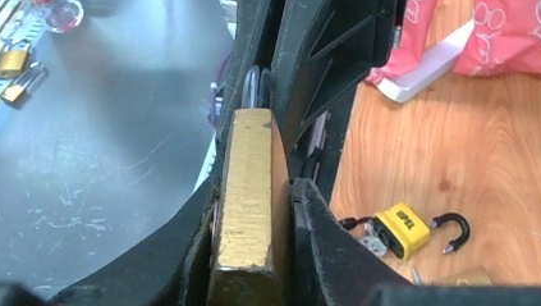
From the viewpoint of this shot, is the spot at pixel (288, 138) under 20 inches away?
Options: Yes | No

Yes

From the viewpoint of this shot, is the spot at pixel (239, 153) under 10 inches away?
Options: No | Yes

Yes

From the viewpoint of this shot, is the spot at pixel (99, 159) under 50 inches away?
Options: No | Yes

Yes

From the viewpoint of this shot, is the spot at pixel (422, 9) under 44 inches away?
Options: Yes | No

Yes

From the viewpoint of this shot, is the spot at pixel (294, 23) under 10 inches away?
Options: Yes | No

Yes

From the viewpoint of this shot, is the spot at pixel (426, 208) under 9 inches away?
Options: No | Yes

No

